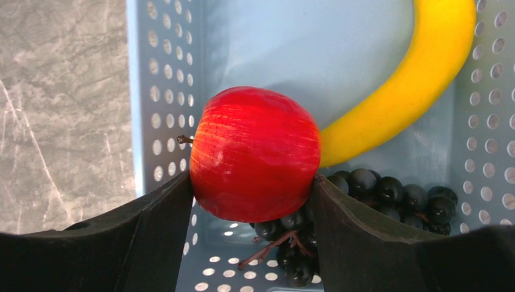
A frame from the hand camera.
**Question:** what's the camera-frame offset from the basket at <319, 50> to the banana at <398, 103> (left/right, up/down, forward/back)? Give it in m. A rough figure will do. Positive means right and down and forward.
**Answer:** 0.04, 0.05, -0.03

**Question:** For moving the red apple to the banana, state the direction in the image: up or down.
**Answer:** up

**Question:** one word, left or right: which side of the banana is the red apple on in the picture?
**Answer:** left

